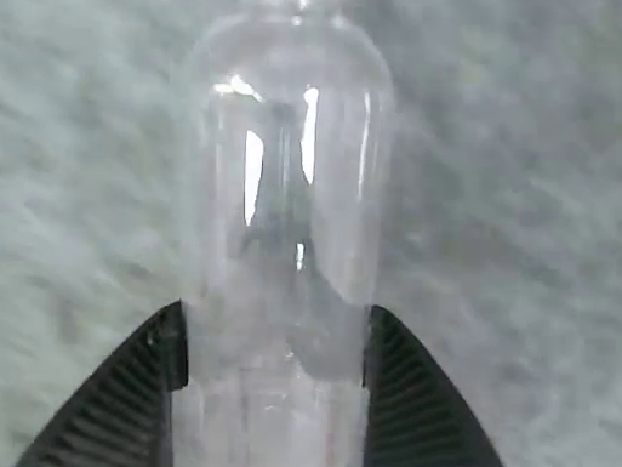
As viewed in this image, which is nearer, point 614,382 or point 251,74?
point 251,74

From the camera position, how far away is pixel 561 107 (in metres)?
0.127

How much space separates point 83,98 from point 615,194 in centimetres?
12.9

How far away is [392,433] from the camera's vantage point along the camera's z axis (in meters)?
0.092

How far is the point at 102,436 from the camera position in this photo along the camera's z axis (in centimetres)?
8.7

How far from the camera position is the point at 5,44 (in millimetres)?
120

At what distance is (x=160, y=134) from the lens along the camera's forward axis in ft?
0.422

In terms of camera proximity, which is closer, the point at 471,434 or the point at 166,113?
the point at 471,434

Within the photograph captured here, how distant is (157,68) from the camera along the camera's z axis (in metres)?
0.123

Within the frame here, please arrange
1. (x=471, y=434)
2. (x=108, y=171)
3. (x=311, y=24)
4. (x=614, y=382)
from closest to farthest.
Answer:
(x=471, y=434) → (x=311, y=24) → (x=108, y=171) → (x=614, y=382)

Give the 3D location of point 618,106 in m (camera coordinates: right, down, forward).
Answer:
(0.070, -0.029, 0.128)

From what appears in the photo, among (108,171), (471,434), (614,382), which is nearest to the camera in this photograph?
(471,434)

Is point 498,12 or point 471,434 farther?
point 498,12

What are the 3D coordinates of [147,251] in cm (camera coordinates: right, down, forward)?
(-4.2, 0.5, 13.9)

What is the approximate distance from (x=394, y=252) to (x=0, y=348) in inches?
4.36

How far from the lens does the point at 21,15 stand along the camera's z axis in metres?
0.118

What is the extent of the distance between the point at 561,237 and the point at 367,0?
0.248 feet

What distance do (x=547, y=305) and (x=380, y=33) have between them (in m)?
0.084

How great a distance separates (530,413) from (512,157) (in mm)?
79

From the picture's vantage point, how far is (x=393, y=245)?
140mm

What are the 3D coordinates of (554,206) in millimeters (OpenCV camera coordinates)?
(60, -7, 137)

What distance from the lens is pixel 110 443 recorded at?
0.086 m

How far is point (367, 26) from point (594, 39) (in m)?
0.050
